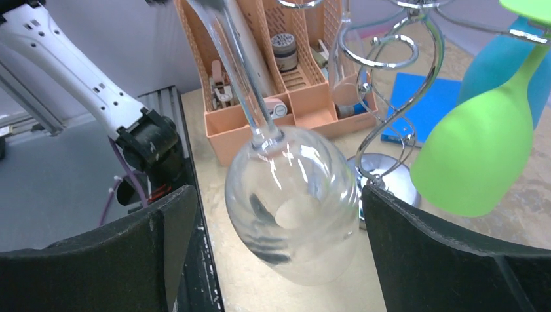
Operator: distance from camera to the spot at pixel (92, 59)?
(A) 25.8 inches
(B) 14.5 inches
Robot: (A)
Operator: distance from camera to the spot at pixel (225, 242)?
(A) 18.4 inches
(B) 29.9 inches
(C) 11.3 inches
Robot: (A)
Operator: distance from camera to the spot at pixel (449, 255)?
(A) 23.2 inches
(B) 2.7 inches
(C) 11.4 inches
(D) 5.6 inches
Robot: (B)
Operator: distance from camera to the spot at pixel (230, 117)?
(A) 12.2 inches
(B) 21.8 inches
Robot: (B)
